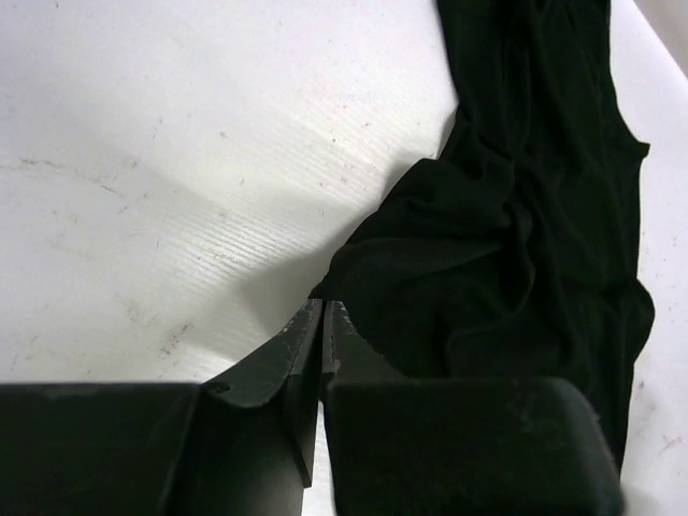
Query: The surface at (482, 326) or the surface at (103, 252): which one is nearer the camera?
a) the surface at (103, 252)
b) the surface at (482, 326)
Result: a
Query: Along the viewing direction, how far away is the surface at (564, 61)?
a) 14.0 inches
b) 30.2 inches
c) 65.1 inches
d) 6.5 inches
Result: a
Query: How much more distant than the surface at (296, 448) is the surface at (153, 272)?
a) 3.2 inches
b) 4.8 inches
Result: b
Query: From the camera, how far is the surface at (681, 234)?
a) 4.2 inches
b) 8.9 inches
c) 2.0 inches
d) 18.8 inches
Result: d
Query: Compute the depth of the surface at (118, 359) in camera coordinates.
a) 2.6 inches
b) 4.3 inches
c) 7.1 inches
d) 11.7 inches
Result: c
